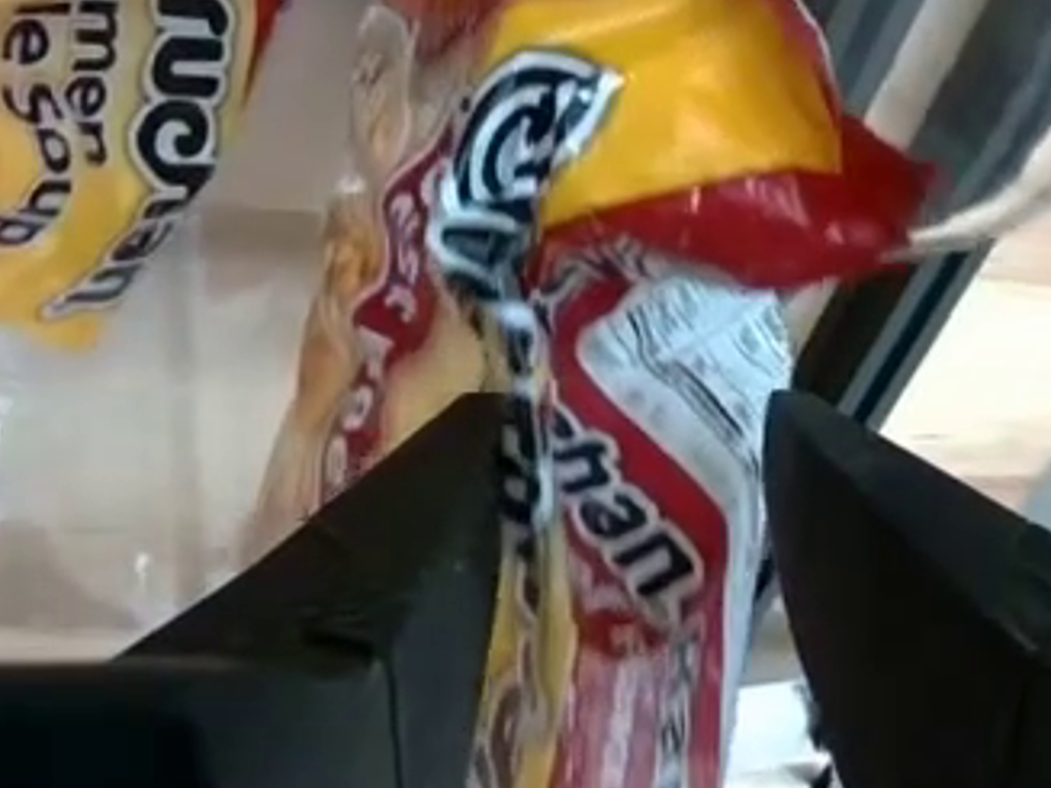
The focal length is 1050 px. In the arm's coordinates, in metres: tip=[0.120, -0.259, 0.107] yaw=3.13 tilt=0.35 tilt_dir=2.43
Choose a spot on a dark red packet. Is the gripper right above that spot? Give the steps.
Dark red packet: at (650, 249)
Going straight down, the gripper lands at: (660, 447)
Gap right in the image ≈ -0.001 m
Gap up in the image ≈ 0.022 m
Image right, in the arm's axes = (cos(yaw), sin(yaw)) = (cos(3.13), sin(3.13)) = (-1.000, 0.012)
Image up, in the arm's axes = (-sin(yaw), cos(yaw)) = (-0.012, -1.000)
Move = gap right × image right + gap up × image up = -0.001 × (-1.000, 0.012) + 0.022 × (-0.012, -1.000) = (0.001, -0.022) m
Goal = tip + move = (0.120, -0.259) + (0.001, -0.022) = (0.121, -0.281) m
Length of the move = √(0.001² + (-0.022)²) = 0.022 m
Lined up (within 0.02 m)? 0.022 ≥ 0.02, so no
